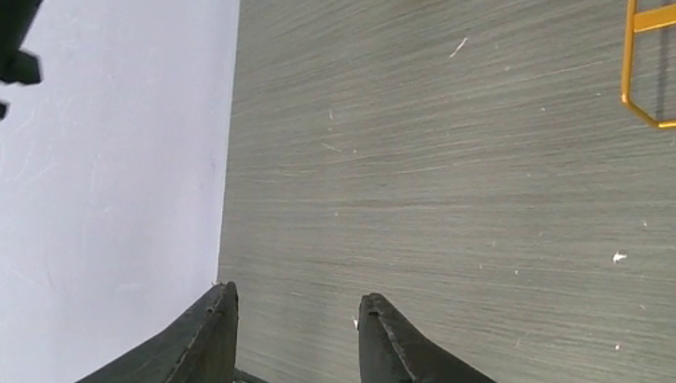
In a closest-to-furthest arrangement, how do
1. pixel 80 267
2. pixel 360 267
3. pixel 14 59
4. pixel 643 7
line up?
pixel 14 59 < pixel 643 7 < pixel 360 267 < pixel 80 267

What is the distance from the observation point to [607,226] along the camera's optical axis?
1.382ft

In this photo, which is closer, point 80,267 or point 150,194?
point 80,267

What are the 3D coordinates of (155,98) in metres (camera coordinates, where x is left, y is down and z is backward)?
(0.282, -0.143, -0.892)

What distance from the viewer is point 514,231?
47.8 cm

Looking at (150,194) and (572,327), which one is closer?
(572,327)

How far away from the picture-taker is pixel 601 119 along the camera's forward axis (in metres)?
0.44

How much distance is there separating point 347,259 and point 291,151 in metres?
0.18

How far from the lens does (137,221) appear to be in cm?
86.4

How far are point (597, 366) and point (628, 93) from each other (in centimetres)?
18.8

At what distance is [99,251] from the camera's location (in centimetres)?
82.3

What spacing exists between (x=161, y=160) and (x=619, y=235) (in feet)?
2.22

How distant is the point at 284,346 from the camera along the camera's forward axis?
0.70 meters

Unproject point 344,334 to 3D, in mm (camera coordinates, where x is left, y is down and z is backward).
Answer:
(-7, 155, -619)

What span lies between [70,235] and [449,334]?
0.56 m

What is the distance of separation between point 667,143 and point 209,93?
71.3 cm

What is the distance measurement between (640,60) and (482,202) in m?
0.16

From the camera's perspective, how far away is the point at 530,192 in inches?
18.62

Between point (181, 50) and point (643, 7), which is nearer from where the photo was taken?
point (643, 7)

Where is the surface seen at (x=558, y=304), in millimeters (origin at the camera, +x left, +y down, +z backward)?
(-166, 86, -440)

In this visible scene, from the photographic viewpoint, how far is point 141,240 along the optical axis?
867 mm

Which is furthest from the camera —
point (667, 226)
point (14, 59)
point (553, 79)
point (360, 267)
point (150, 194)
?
point (150, 194)

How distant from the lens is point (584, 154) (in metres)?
0.44
